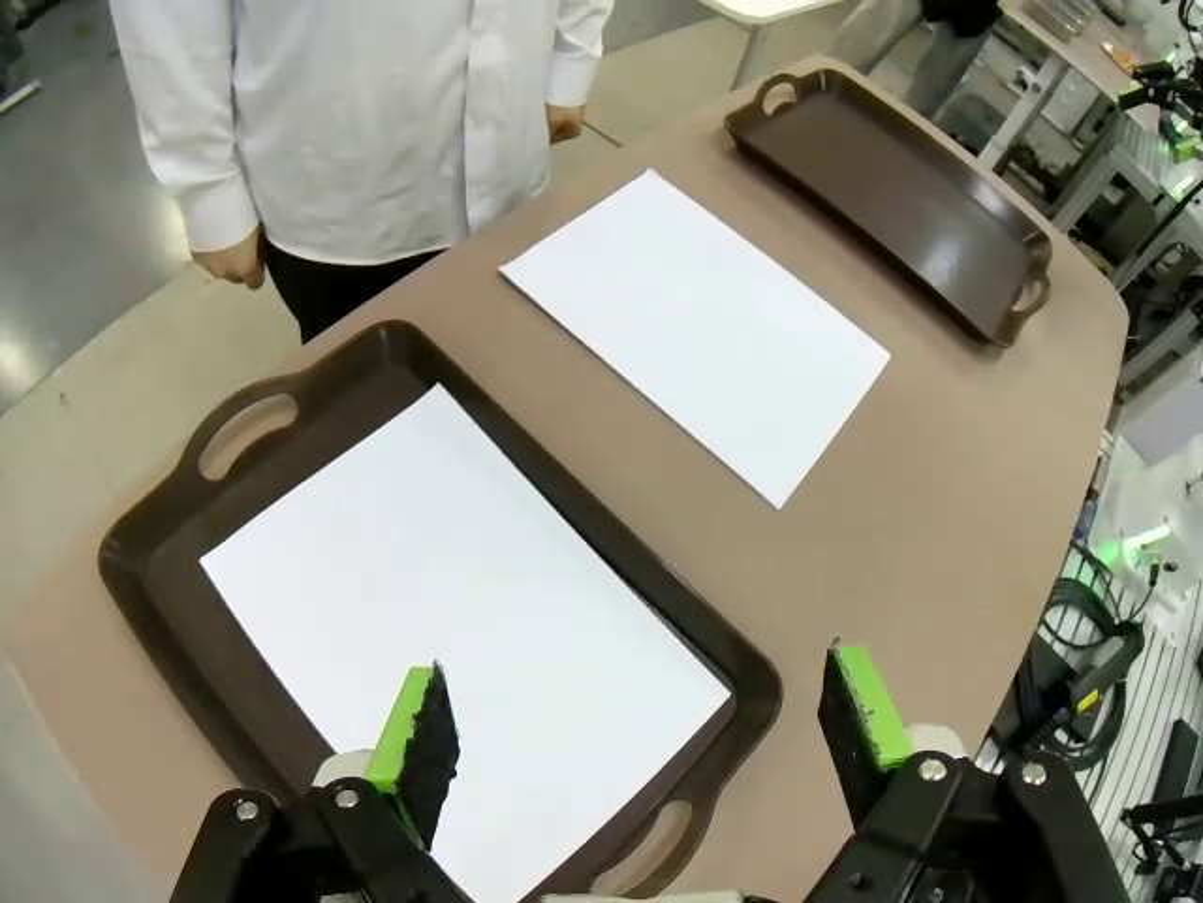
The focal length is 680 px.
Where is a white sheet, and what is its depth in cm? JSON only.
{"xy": [673, 300], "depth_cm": 57.0}
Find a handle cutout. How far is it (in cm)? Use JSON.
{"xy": [269, 414], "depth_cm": 44.3}
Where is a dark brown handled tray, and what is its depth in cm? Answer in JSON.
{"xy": [833, 142], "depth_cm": 72.7}
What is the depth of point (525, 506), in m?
0.457
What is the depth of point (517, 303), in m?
0.538
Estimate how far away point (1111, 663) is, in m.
0.606
